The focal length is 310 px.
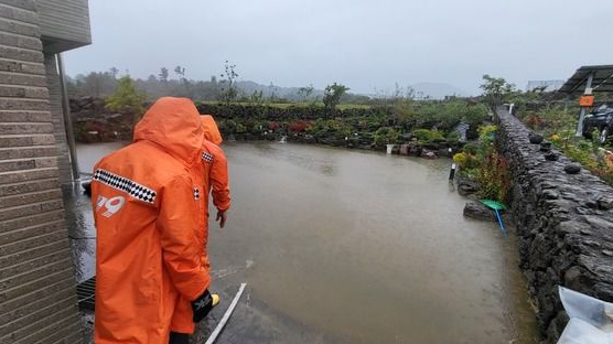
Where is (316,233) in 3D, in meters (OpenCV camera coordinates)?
(0.14, 0.81, 4.16)

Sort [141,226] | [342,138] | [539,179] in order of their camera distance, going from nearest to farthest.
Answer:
[141,226] → [539,179] → [342,138]

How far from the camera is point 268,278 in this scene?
310 cm

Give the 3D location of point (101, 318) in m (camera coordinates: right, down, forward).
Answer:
(-0.84, 0.60, 1.30)

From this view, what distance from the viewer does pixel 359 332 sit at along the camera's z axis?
95.0 inches

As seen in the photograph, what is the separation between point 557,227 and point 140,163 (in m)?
2.75

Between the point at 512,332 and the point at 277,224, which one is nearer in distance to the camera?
the point at 512,332

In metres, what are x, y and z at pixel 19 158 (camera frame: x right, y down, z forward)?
(-1.17, -0.06, 1.28)

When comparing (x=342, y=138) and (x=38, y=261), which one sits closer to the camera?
(x=38, y=261)

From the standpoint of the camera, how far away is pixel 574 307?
1.26m

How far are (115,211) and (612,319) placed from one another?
5.99 ft

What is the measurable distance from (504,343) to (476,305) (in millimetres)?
450

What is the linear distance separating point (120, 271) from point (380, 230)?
3.51 meters

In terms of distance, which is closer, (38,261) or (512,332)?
(38,261)

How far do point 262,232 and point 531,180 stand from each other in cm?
329

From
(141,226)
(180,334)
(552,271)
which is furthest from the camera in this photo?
(552,271)

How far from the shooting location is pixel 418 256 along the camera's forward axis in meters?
3.60

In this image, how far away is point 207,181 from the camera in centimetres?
181

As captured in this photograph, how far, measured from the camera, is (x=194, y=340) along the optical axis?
7.14 ft

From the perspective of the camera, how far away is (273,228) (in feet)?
14.0

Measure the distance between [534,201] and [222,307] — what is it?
10.9 feet

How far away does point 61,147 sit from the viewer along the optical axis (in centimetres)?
541

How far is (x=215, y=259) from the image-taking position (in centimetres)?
342
